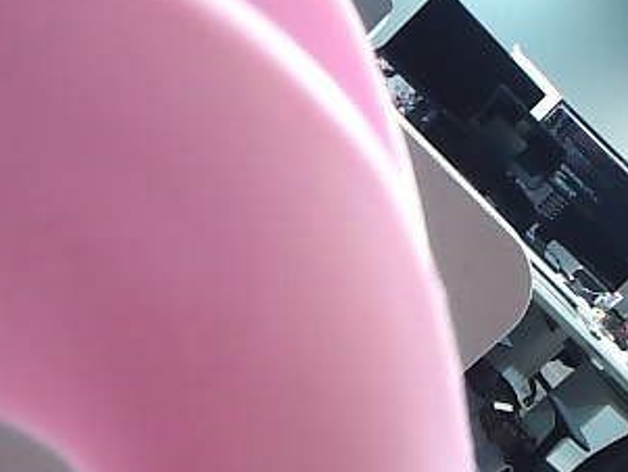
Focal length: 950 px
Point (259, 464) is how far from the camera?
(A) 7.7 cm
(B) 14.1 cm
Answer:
A
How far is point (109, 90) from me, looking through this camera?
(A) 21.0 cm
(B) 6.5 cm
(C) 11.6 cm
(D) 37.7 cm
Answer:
B
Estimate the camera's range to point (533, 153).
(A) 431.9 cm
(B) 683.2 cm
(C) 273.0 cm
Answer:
C
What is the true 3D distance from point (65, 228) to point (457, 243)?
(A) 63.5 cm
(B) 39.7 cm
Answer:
B
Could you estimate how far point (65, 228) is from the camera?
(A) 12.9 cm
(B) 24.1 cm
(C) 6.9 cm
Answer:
C
